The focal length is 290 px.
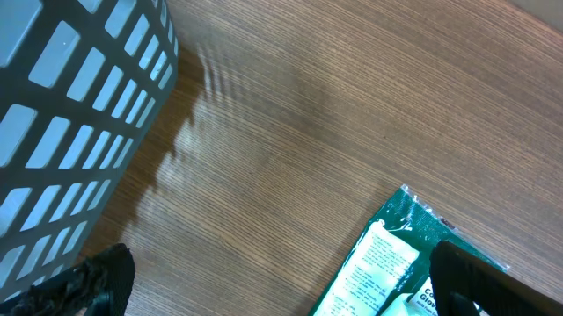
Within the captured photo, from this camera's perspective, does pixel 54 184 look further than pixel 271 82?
No

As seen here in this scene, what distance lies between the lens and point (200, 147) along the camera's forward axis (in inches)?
11.15

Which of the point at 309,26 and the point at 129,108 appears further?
the point at 309,26

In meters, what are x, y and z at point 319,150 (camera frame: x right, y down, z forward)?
(0.038, -0.009, 0.291)

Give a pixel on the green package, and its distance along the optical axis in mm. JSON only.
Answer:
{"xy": [387, 254], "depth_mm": 271}

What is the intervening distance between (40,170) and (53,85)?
0.04 metres

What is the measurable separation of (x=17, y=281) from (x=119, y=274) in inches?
5.53

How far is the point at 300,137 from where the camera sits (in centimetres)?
29.1

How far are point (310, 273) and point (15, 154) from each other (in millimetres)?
240

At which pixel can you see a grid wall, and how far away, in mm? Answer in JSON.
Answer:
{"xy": [70, 114], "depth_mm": 138}

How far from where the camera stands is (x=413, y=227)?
0.910 feet

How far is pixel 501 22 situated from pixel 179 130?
0.38 m

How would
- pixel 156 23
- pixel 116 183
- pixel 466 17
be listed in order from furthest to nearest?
pixel 466 17
pixel 116 183
pixel 156 23

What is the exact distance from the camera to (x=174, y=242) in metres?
0.27

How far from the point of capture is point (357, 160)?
0.29 meters

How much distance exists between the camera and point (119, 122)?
189 millimetres

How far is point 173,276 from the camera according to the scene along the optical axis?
0.882ft

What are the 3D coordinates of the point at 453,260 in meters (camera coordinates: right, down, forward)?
(0.050, 0.030, 0.083)

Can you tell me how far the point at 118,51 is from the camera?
6.00 inches
